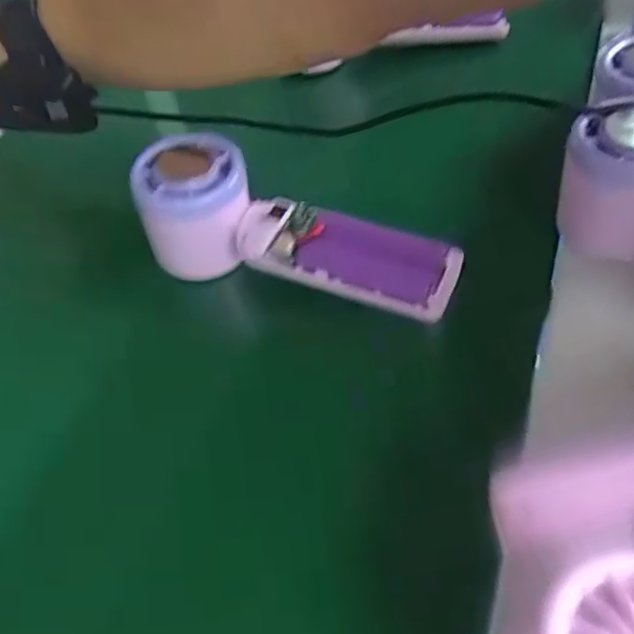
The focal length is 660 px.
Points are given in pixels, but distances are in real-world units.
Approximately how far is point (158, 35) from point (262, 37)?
0.205 ft

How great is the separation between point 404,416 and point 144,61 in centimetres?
31.3

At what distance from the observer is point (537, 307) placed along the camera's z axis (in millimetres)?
464

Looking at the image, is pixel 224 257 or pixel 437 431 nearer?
pixel 224 257

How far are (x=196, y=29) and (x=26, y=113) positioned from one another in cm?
11.3

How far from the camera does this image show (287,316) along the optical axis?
0.46m

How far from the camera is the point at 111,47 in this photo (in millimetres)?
429

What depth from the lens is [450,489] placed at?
1.739 feet

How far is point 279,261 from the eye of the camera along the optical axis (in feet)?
1.05

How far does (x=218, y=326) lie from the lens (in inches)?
18.19

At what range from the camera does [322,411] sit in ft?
1.67

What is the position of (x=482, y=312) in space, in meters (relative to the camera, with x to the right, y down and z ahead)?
(0.116, -0.003, 0.464)

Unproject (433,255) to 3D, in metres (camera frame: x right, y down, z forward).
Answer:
(0.055, -0.029, 0.315)

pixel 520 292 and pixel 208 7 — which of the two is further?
pixel 520 292

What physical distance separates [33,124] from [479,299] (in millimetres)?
296

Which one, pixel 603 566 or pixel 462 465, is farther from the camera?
pixel 462 465

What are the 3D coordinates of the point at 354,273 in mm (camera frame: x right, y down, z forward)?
(18, -20, 310)

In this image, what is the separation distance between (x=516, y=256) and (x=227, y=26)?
231 millimetres

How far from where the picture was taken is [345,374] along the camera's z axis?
495 millimetres

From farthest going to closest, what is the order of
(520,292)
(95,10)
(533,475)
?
1. (520,292)
2. (95,10)
3. (533,475)

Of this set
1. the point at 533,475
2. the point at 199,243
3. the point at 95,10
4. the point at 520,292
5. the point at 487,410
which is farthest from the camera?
the point at 487,410

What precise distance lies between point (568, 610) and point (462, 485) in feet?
1.23

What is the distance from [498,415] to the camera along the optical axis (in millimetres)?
504
